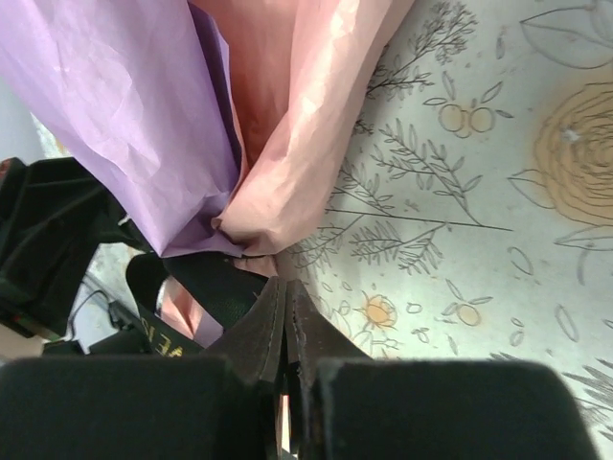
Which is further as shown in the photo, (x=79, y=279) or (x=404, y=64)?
(x=79, y=279)

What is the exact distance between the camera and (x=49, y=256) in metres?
0.225

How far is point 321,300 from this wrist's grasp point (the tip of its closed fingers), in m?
0.091

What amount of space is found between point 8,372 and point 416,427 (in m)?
0.033

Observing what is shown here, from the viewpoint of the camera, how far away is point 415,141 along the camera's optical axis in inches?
6.28

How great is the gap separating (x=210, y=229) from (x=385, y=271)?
8.4cm

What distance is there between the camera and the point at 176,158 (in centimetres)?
15.0

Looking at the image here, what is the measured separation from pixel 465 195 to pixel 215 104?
98mm

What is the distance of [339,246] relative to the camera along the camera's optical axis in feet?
0.691

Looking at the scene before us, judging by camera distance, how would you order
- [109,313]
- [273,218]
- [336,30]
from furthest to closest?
[109,313]
[273,218]
[336,30]

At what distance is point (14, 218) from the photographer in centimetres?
22.5

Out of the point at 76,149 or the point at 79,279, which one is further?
the point at 79,279

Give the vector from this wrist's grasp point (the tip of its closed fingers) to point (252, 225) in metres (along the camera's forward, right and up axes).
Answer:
(0.027, -0.016, 0.022)

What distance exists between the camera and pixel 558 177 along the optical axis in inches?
5.04

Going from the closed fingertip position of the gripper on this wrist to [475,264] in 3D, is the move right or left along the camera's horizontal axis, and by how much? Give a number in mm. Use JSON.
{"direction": "right", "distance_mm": 71}

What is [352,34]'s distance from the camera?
0.109 meters

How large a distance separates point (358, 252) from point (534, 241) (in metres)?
0.080

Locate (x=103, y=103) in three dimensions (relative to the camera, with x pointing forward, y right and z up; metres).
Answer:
(0.131, -0.066, 0.041)

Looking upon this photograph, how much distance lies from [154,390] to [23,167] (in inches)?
11.19

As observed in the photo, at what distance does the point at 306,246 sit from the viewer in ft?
0.754

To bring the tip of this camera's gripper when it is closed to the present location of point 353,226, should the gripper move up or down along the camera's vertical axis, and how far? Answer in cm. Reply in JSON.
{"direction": "up", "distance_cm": 2.2}

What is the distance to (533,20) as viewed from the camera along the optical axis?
4.70 inches

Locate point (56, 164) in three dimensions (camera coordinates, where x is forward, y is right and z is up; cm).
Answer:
(26.3, -16.4, 4.3)

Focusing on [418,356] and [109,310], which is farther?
[109,310]

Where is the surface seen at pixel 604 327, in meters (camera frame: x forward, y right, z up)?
(0.133, 0.094, -0.031)

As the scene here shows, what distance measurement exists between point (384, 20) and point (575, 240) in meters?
0.089

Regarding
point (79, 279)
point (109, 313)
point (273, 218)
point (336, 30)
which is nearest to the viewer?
point (336, 30)
